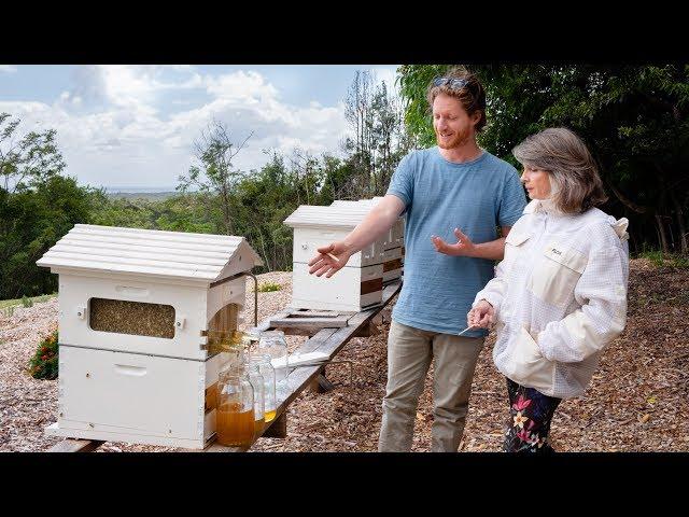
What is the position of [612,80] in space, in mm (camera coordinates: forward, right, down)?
(8656, 3037, -2023)

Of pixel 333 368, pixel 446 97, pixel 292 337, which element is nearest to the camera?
pixel 446 97

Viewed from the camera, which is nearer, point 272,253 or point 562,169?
point 562,169

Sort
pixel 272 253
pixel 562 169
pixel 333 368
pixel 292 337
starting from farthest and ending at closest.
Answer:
1. pixel 272 253
2. pixel 292 337
3. pixel 333 368
4. pixel 562 169

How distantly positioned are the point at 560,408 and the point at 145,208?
1664cm

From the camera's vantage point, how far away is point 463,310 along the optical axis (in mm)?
2896

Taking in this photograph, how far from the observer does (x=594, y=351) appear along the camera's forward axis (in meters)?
2.35

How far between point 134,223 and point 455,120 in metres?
18.0

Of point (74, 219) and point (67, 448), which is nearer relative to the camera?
point (67, 448)

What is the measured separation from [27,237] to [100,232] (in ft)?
57.6

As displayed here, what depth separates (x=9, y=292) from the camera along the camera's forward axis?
17.8 meters

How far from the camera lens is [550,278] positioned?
2359 millimetres

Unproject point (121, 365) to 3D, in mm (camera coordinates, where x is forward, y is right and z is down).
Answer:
(2553, -748, 359)

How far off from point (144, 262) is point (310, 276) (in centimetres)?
250

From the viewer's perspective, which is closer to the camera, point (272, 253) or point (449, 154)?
point (449, 154)

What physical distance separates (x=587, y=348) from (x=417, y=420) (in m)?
3.19

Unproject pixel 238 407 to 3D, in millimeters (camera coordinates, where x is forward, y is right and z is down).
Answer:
(2615, -364, 511)

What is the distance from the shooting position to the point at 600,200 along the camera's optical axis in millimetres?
2393

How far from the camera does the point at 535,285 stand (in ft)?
7.88

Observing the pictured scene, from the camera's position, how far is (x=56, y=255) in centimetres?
254

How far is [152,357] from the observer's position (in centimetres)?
252

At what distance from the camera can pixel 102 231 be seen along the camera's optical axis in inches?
106

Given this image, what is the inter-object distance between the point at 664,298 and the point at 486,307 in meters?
6.06
